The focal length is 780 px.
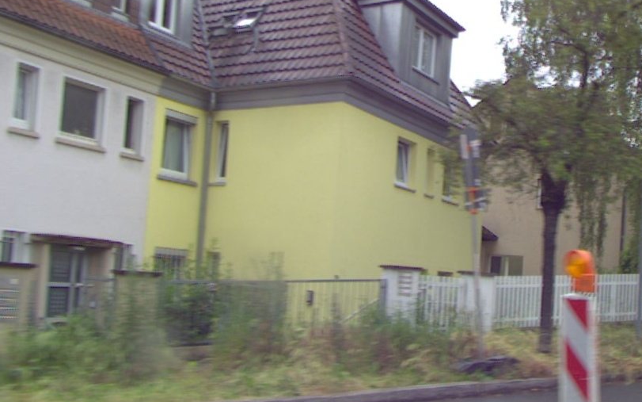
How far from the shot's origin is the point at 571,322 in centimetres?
551

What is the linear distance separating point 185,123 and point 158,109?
109 cm

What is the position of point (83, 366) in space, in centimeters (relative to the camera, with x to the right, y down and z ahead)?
(-244, 164, 817)

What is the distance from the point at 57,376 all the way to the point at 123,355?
33.0 inches

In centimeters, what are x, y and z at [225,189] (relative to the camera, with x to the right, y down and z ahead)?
(-220, -24, 1832)

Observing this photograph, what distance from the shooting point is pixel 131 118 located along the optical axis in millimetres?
17282

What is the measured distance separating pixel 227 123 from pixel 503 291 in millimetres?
7621

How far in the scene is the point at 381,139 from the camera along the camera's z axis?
18.3 m

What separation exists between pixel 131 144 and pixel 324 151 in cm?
418

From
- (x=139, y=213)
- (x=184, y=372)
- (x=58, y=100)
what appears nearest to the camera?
(x=184, y=372)

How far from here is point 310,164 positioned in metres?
17.0

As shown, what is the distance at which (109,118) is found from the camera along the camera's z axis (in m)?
16.6

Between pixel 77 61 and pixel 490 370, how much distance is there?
35.5ft

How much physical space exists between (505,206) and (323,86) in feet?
45.9

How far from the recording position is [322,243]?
653 inches

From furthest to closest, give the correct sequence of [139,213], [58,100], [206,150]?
[206,150], [139,213], [58,100]

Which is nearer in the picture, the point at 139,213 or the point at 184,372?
the point at 184,372

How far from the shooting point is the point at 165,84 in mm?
17803

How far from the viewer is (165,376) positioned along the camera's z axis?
8230 mm

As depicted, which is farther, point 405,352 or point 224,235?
point 224,235

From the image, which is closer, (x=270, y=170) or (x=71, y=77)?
(x=71, y=77)

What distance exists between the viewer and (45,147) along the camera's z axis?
15.3 metres

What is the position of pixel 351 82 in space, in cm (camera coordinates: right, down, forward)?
(69, -244, 1692)
